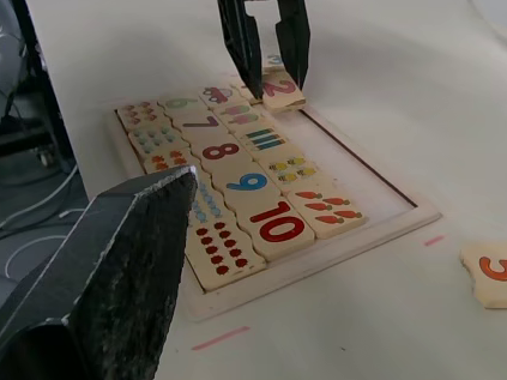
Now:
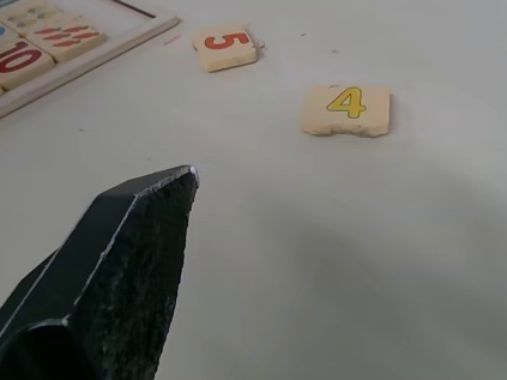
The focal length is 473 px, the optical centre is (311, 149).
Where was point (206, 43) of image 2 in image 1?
[482, 266]
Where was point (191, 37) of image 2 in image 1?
[458, 247]
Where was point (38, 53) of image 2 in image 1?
[301, 224]
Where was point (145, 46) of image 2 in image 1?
[405, 241]
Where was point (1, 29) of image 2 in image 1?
[263, 178]
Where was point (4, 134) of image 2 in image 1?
[262, 323]
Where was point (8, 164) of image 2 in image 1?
[267, 372]
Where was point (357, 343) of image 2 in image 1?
out of view
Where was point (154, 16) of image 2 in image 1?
[415, 204]
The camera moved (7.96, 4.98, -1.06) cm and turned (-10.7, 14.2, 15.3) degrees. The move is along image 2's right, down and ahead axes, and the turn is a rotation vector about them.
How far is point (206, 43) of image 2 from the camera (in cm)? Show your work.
In image 1: (482, 266)
Lens distortion: small
Without the rotation = (482, 266) rotated by (10.7, -14.2, -15.3) degrees = (368, 142)
Parallax in x = 368 - 206 = 162 px
Pixels from centre = 368 - 311 = 57 px
Depth = (focal length × move right - pixels from centre × move ahead) / parallax = (473 × 7.96 - 57 × (-1.06)) / 162 = (3765.08 - (-60.42)) / 162 = 3825.5 / 162 = 23.6 cm
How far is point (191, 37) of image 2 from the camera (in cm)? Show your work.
In image 1: (458, 247)
Lens distortion: small
Without the rotation = (458, 247) rotated by (10.7, -14.2, -15.3) degrees = (344, 131)
Parallax in x = 344 - 191 = 153 px
Pixels from centre = 344 - 311 = 33 px
Depth = (focal length × move right - pixels from centre × move ahead) / parallax = (473 × 7.96 - 33 × (-1.06)) / 153 = (3765.08 - (-34.98)) / 153 = 3800.06 / 153 = 24.8 cm
